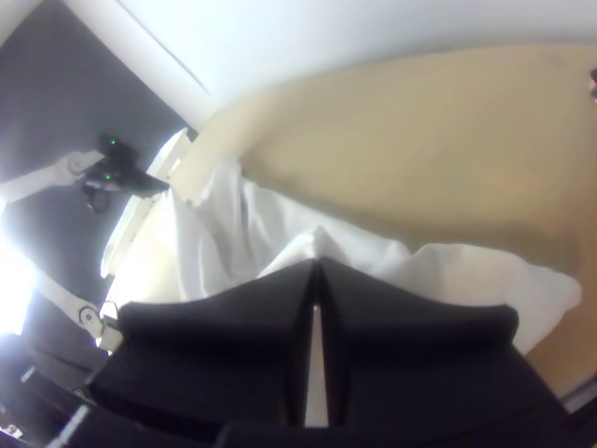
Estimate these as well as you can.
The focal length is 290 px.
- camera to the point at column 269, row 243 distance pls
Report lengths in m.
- About 0.34 metres.
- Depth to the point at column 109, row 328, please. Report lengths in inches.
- About 18 inches.
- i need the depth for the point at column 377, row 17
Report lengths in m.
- About 0.47 metres.
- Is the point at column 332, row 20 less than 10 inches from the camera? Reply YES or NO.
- NO.
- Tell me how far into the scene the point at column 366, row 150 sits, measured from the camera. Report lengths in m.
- About 0.33 metres.
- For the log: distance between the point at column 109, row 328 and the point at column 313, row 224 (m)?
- About 0.50 metres.
